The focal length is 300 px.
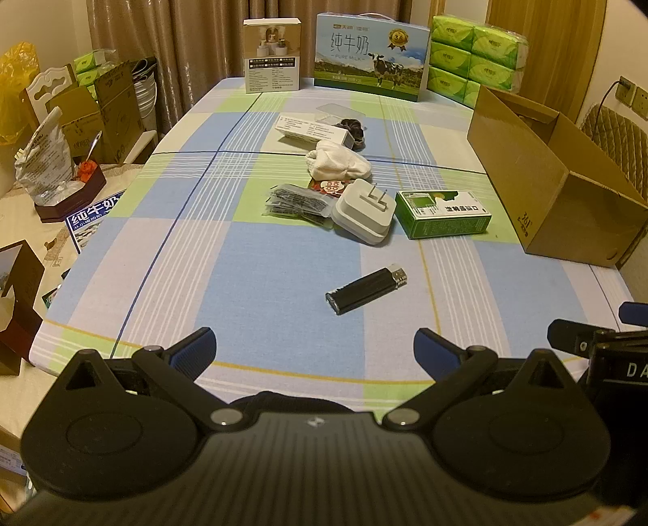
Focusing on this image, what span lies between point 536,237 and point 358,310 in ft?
0.819

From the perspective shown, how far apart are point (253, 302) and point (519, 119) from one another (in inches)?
16.83

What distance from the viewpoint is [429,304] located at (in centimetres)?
27.3

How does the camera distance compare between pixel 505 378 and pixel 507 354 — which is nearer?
pixel 505 378

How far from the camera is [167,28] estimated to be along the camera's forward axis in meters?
1.083

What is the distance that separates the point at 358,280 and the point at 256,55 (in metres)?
0.595

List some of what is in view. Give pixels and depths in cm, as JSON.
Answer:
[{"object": "flat black lighter", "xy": [367, 291], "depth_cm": 27.1}]

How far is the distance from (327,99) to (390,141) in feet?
0.738

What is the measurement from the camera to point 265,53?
1.881ft

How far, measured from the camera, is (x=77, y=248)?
486 millimetres

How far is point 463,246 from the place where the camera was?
0.330 m

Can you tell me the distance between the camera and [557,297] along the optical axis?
11.03 inches

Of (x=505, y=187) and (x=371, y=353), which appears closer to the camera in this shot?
(x=371, y=353)

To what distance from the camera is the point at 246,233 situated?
0.330 m

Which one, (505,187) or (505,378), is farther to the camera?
(505,187)

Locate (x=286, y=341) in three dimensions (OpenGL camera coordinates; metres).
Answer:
(-0.025, -0.069, -0.245)

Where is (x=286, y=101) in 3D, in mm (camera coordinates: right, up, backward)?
(-67, 350, -611)

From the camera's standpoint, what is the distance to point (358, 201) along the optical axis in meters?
0.312
